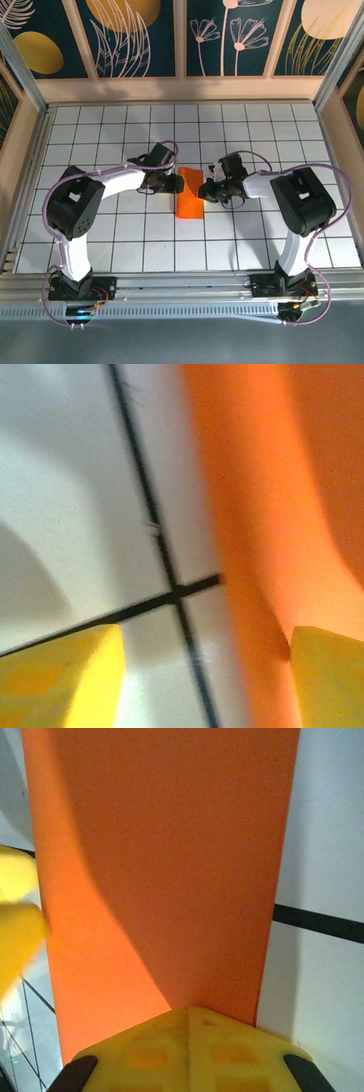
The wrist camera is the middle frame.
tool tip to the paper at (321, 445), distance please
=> The gap is 7.0cm.
